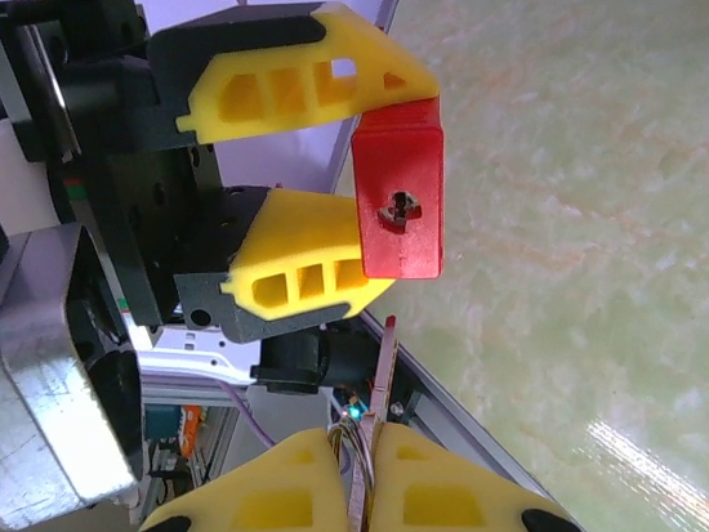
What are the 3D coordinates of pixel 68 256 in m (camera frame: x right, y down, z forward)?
(-0.051, -0.002, 0.089)

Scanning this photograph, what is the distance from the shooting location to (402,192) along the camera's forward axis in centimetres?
12.0

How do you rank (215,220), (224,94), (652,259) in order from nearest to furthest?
(224,94) < (215,220) < (652,259)

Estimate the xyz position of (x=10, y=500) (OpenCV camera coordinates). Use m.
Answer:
(-0.057, 0.039, 0.081)

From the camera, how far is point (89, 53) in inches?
4.87

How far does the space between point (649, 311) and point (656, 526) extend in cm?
12.8

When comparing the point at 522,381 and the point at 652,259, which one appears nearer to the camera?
the point at 652,259

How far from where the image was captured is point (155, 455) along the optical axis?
1.272 metres

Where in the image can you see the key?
(384, 362)

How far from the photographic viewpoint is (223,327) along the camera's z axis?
14.5cm

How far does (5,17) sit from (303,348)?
0.413m

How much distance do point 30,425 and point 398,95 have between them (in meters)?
0.102

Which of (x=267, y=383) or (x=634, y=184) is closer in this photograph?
(x=634, y=184)

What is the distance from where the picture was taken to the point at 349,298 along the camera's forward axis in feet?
0.493

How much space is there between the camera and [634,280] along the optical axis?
0.335 metres

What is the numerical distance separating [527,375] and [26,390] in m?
0.376

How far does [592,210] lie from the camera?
14.57 inches

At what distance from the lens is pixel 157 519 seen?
0.064m
